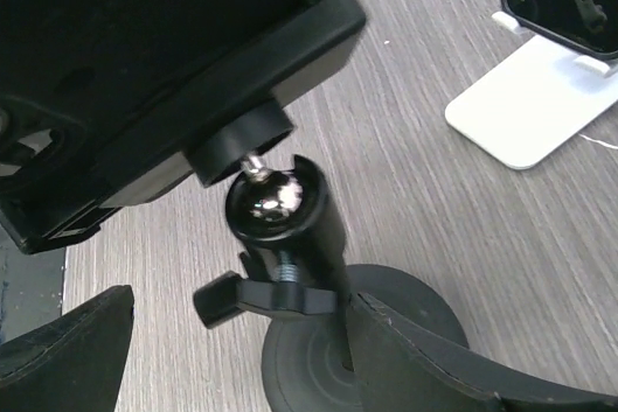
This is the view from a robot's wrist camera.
Is the black phone located at (567, 5) right of the gripper or left of it? Use a full sentence. -> With respect to the fingers, the black phone located at (567, 5) is located on the right.
If the gripper moves 30 centimeters in the direction it points, is it still short of the white stand located at (546, 91), or not? Answer yes or no. -> No.
Tell me if the black stand located at (299, 284) is further right than the fingers. Answer yes or no. -> Yes.
In the approach direction, what's the distance between the fingertips and the black phone located at (567, 5)? Use a full sentence. -> The along-axis distance from the fingertips to the black phone located at (567, 5) works out to 15.2 centimeters.
Is the white stand located at (546, 91) positioned to the left or right of the gripper in this frame? Use a full sentence. -> The white stand located at (546, 91) is positioned to the gripper's right.
Depth of the black stand located at (299, 284) from the viewer? Use a full sentence. -> Seen from the camera, the black stand located at (299, 284) lies at a depth of 11.2 centimeters.
